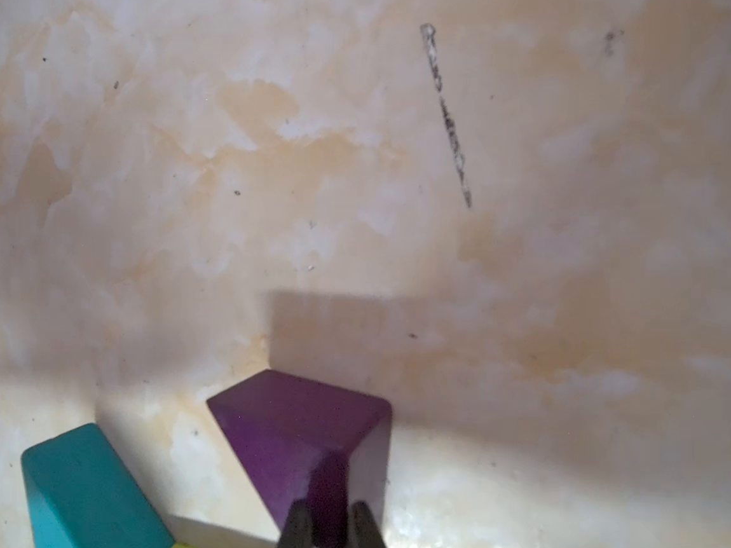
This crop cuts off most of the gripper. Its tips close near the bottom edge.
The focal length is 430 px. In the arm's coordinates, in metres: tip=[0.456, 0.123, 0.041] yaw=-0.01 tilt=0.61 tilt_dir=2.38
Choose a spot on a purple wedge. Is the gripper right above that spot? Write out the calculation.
Purple wedge: at (292, 433)
Spot straight below the gripper: (320, 531)
Gap right in the image ≈ -0.007 m
Gap up in the image ≈ 0.020 m
Image right, in the arm's axes = (cos(yaw), sin(yaw)) = (cos(-0.01), sin(-0.01)) = (1.000, -0.010)
Image up, in the arm's axes = (-sin(yaw), cos(yaw)) = (0.010, 1.000)
Move = gap right · image right + gap up · image up = -0.007 · (1.000, -0.010) + 0.020 · (0.010, 1.000) = (-0.007, 0.020) m
Target = tip + move = (0.456, 0.123) + (-0.007, 0.020) = (0.449, 0.143) m
Length of the move = √((-0.007)² + 0.020²) = 0.021 m
Lined up (within 0.02 m)? 0.021 ≥ 0.02, so no
